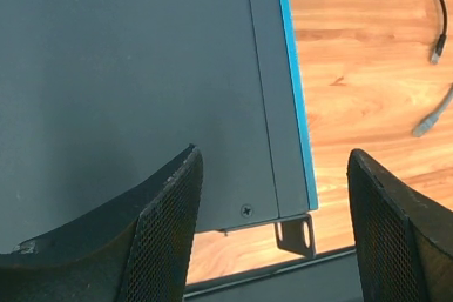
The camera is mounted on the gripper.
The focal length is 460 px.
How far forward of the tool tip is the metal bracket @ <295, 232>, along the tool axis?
0.008 meters
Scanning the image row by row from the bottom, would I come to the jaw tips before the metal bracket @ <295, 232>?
no
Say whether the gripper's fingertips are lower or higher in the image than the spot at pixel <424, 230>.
higher
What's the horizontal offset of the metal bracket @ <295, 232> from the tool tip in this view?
0.009 meters right
